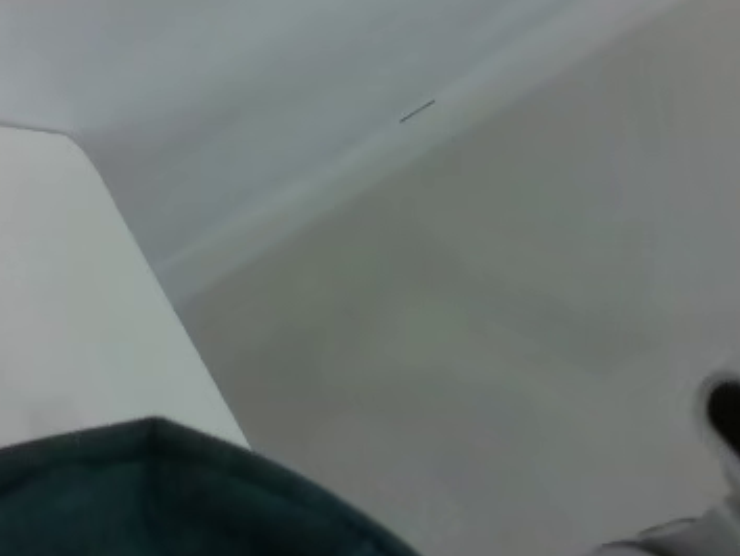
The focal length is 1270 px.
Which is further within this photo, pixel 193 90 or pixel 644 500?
pixel 644 500

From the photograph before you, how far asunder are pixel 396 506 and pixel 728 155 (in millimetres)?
593

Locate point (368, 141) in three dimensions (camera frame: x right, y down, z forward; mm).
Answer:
(-1, -140, 1303)

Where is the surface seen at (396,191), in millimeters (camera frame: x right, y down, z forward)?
(32, -108, 1582)

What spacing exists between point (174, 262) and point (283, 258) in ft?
0.888

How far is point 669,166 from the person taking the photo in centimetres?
153.6

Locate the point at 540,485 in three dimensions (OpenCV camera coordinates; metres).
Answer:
(0.213, 0.261, 1.599)

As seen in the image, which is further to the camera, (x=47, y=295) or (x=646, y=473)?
(x=646, y=473)

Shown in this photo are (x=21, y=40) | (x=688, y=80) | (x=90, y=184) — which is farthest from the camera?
(x=688, y=80)

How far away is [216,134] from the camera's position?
0.972 m

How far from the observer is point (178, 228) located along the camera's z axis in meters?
1.228

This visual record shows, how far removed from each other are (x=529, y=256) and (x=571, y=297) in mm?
72

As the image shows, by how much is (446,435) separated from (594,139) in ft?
1.344

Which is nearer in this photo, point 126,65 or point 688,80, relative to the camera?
point 126,65

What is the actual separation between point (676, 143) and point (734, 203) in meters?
0.099

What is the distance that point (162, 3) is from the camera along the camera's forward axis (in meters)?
0.674

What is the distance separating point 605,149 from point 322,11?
0.790 m

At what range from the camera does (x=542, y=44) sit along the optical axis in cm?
130.6

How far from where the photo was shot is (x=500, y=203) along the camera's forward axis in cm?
156.7

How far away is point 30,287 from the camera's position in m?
0.666

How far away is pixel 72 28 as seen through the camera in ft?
2.117

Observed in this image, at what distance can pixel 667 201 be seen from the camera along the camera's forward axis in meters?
1.540

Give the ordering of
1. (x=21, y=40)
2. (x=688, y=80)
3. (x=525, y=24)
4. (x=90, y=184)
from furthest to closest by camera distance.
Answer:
(x=688, y=80)
(x=525, y=24)
(x=90, y=184)
(x=21, y=40)
